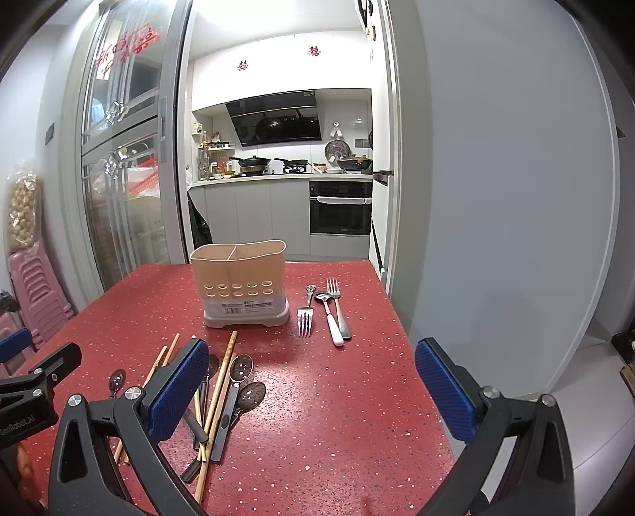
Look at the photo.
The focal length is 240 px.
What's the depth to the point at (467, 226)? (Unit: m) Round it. 0.35 m
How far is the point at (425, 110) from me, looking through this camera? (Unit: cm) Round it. 38 cm
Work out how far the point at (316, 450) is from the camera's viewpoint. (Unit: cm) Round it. 20 cm
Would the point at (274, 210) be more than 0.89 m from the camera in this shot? yes
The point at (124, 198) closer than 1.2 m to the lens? yes
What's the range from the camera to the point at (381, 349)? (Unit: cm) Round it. 34 cm
